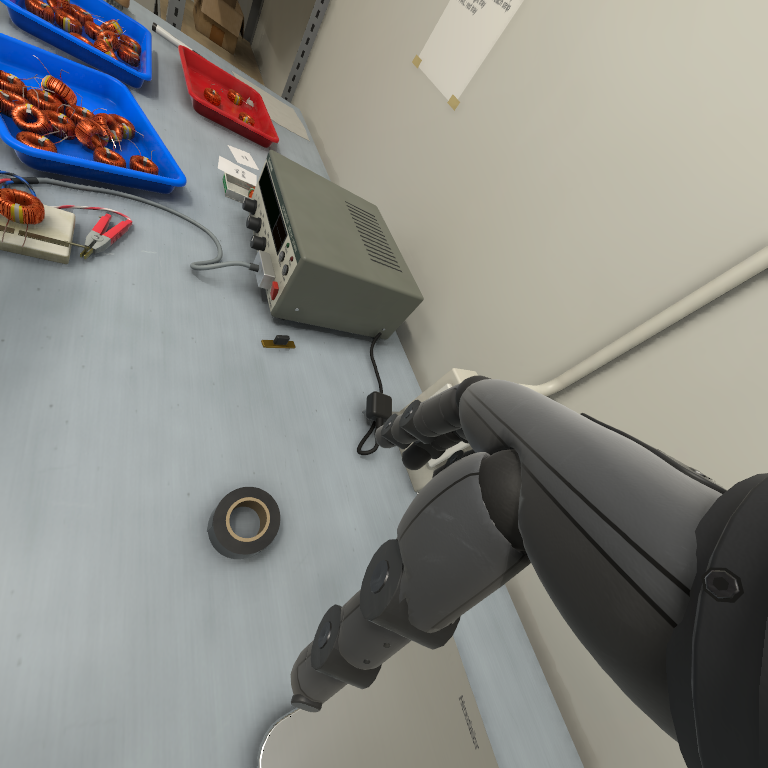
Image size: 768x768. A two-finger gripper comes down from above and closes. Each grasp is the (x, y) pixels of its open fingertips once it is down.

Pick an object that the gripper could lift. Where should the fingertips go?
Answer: [[214, 491], [271, 556]]

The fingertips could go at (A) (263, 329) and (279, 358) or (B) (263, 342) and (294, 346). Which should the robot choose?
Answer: B

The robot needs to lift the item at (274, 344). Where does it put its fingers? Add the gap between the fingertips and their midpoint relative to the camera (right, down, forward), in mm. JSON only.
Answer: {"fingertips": [[259, 339], [298, 349]], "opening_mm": 58, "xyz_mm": [-152, -57, 484]}

